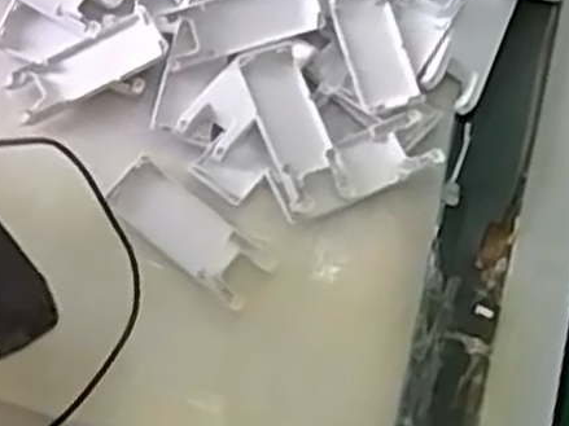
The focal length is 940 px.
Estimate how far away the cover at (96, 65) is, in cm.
59.7
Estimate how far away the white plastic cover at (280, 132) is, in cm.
57.8
